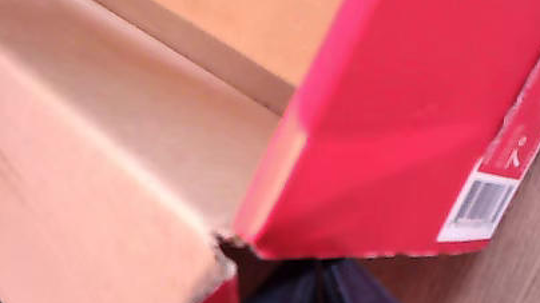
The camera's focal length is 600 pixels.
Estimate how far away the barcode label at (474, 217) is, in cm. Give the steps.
Real span ~ 1.9 cm
Edges: (462, 241), (495, 177)
Apparent span = sqrt((495 - 462)**2 + (241 - 177)**2) = 72 px
Distance from the camera = focal length * real span / apparent span = 600 * 1.9 / 72 = 15.8 cm
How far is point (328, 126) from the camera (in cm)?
9.4
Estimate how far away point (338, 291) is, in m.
0.104
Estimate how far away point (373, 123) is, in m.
0.102
